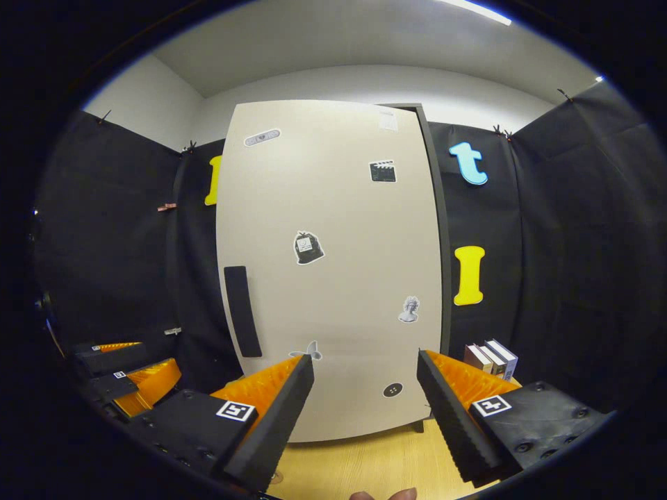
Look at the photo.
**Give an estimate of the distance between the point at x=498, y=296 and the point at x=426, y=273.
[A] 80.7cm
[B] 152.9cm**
[A]

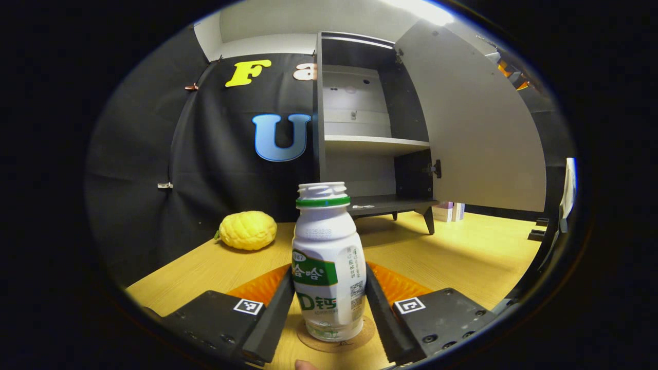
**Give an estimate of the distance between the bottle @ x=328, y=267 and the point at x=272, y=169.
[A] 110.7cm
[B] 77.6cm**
[B]

